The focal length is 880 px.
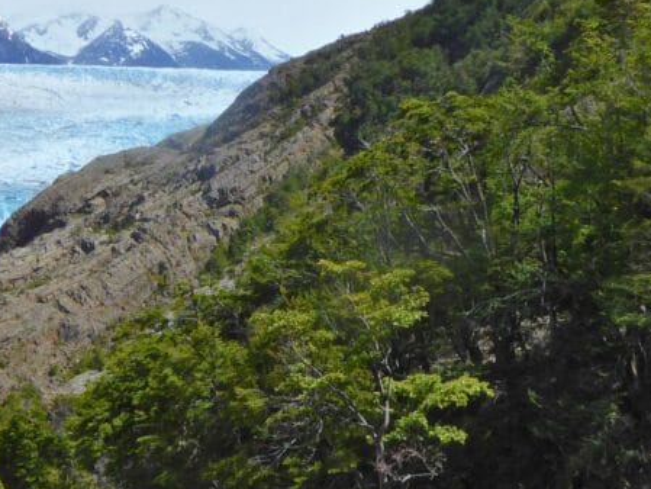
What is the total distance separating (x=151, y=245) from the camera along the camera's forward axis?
38432 mm

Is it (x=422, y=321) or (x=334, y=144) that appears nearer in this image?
(x=422, y=321)

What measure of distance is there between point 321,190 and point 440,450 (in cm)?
677

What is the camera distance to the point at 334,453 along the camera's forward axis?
36.8 feet

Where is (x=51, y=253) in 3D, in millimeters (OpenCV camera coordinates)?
(-13096, 397, 41767)

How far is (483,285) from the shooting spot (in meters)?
13.2

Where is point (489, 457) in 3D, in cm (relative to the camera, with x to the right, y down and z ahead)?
(250, 325, 1351)

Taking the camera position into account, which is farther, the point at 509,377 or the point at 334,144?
the point at 334,144

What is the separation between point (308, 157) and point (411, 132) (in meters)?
27.4

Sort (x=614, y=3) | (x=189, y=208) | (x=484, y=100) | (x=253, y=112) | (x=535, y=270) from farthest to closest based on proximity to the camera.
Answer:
1. (x=253, y=112)
2. (x=189, y=208)
3. (x=614, y=3)
4. (x=484, y=100)
5. (x=535, y=270)

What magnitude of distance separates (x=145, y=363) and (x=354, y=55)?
3964cm

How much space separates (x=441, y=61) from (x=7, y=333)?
24.2m

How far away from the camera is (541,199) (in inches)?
521

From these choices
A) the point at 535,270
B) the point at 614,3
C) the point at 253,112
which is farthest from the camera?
the point at 253,112

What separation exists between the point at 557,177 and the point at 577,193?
805 millimetres

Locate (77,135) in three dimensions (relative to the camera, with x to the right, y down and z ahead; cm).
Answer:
(-1994, -877, 7015)

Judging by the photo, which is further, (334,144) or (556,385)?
(334,144)

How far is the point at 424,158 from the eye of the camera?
616 inches

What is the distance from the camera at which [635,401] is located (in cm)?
1233

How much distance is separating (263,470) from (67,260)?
101 feet

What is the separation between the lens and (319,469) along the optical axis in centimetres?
1171

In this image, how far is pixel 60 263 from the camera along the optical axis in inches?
1589

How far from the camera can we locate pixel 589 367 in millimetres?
13056
